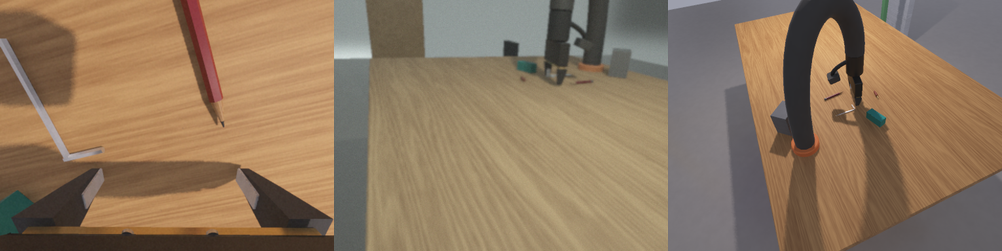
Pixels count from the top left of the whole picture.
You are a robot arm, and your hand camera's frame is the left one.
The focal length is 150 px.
[request] If you measured straight from the point at (138, 190) to the hex key at (40, 105) with a ruler, what would you get? Reply in plain English.
[reply] Approximately 90 mm.
[request] Which is the more faraway one, the point at (62, 157) or the point at (98, 223)? Reply in plain English.
[reply] The point at (98, 223), I'd say.
[request] How far does the camera sit from the hex key at (40, 105)? Reply in plain English.
[reply] 92 mm or so.
[request] Determine whether the pencil at (204, 55) or the point at (111, 225) is closer to the camera. Reply in plain English.
[reply] The pencil at (204, 55) is closer to the camera.
[request] I want to know how far the pencil at (204, 55) is from the point at (108, 139). Reply in plain English.
[reply] Approximately 81 mm.
